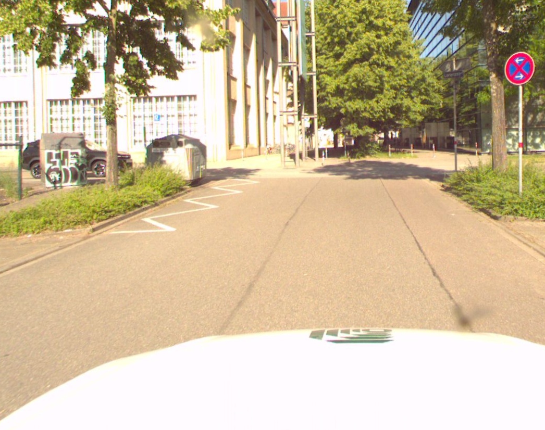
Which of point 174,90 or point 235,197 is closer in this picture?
point 235,197

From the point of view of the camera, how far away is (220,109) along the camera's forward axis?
3583 cm

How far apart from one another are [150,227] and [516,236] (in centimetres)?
645

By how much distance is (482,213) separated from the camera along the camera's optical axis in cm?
931

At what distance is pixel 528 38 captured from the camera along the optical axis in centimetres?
1035

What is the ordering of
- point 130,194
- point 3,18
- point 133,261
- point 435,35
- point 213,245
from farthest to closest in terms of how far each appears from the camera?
point 435,35 > point 130,194 > point 3,18 > point 213,245 > point 133,261

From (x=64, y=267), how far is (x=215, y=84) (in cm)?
3000

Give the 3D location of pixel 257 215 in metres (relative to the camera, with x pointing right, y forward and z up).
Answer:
(-0.23, 10.52, 0.03)

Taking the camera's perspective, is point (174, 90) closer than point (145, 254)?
No

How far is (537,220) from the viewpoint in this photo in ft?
26.6

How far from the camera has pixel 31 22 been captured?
403 inches

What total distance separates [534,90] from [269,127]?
36.4 m

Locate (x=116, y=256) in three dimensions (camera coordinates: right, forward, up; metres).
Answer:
(-2.12, 7.71, -0.53)

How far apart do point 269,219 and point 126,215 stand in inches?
128

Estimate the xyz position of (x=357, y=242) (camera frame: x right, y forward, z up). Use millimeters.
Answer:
(1274, 7370, -388)

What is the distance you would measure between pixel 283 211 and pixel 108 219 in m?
3.39

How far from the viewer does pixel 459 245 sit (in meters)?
6.86

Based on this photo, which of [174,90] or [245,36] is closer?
[174,90]

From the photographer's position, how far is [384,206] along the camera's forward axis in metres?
10.6

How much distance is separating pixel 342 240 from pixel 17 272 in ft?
14.1

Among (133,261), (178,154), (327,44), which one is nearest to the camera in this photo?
(133,261)

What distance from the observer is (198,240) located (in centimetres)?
830

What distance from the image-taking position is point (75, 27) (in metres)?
12.3
